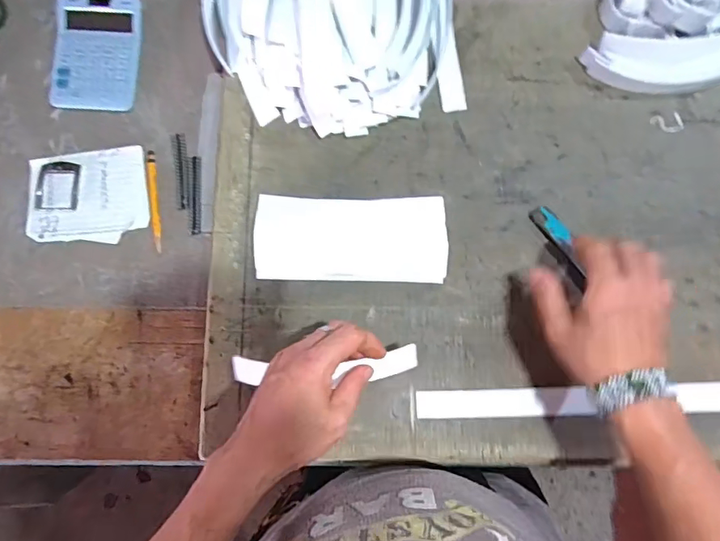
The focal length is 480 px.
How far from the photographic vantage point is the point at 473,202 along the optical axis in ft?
1.667

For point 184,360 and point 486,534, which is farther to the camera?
point 184,360

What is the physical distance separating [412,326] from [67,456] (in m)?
0.377

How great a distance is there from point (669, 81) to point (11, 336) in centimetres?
76.7

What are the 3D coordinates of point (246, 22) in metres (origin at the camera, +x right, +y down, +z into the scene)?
(-0.121, -0.265, 0.510)

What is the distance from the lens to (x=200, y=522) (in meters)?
0.321

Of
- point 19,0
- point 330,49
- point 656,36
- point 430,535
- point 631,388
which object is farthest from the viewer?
point 19,0

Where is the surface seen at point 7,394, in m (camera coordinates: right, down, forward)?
(-0.371, 0.130, 0.503)

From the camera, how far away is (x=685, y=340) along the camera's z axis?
1.583ft

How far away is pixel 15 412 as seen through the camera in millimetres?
498

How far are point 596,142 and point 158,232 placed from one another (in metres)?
0.489

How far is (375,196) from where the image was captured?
519 millimetres

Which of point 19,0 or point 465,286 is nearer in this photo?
point 465,286

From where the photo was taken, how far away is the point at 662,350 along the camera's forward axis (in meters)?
0.379

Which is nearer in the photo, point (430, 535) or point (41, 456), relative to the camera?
point (430, 535)

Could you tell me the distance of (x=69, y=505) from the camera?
1.215 m

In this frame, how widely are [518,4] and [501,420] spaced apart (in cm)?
46.4

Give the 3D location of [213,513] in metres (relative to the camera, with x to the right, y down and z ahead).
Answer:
(-0.100, 0.165, 0.325)

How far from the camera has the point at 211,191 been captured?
53.2cm

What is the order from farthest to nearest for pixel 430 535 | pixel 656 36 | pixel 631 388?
pixel 656 36 → pixel 631 388 → pixel 430 535

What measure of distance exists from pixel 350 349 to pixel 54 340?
0.346 metres

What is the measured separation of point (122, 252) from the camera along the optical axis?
52.5 cm

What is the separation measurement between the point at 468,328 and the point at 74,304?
420 millimetres
